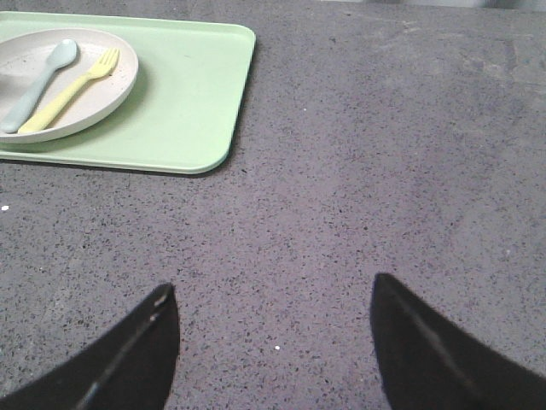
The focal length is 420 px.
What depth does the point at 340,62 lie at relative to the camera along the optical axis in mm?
519

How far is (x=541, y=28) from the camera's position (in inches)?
22.43

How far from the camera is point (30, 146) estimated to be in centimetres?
41.8

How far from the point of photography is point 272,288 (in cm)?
31.9

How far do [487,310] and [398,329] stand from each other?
256 mm

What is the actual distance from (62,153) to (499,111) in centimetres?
45.2

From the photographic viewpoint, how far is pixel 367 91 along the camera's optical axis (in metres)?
0.479

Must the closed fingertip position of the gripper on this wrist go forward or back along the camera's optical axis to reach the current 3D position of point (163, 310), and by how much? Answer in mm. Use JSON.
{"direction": "back", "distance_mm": 20}

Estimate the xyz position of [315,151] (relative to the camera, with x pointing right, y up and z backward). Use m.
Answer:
(0.044, 0.043, -0.416)

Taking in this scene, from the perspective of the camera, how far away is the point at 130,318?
93mm

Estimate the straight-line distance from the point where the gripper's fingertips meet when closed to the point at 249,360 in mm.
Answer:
187

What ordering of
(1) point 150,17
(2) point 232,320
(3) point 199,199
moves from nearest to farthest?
(2) point 232,320
(3) point 199,199
(1) point 150,17

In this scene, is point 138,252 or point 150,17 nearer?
point 138,252

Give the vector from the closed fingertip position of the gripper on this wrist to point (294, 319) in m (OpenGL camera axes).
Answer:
(0.015, -0.058, -0.187)

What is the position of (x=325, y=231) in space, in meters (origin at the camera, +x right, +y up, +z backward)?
(0.046, -0.031, -0.353)

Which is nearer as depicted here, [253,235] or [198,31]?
[253,235]

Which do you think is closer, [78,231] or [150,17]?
[78,231]

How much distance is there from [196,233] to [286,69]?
255mm

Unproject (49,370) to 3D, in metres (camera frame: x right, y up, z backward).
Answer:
(-0.147, -0.116, -0.281)

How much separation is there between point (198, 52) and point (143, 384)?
1.636 feet

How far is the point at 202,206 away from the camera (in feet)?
1.218

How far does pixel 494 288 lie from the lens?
12.57 inches

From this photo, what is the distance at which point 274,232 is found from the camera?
13.88 inches

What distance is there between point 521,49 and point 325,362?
48.1 cm

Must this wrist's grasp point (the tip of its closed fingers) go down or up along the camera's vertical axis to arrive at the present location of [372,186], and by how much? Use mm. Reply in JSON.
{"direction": "up", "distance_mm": 40}

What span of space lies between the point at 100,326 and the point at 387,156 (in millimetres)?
291

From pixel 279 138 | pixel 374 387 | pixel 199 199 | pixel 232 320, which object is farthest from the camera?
pixel 279 138
